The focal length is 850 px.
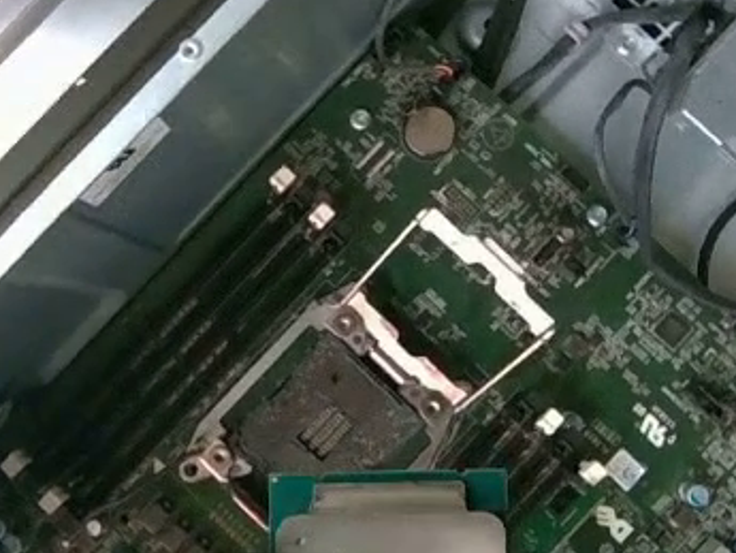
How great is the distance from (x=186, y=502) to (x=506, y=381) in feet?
0.437

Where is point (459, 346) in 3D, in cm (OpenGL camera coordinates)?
(3.6, -2.7, -33.3)

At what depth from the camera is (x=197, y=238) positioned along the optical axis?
13.15 inches

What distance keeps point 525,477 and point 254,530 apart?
0.348 feet

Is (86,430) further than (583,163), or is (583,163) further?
(583,163)

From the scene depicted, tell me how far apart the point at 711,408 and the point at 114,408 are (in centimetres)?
23.0

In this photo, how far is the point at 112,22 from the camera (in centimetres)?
36.4

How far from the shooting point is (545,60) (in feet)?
1.160

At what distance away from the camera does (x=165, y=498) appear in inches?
12.92

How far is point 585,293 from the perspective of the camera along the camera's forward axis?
13.19 inches

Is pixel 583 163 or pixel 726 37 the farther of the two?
pixel 583 163

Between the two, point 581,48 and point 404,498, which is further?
point 581,48

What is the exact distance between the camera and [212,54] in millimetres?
189

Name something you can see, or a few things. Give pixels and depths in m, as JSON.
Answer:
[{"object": "cpu cover", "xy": [483, 274], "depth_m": 0.335}]

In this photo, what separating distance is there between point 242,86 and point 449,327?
0.131 metres

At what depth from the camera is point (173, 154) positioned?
255mm

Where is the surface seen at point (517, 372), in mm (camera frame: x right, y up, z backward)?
(58, -37, -333)

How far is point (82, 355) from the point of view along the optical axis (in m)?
0.332
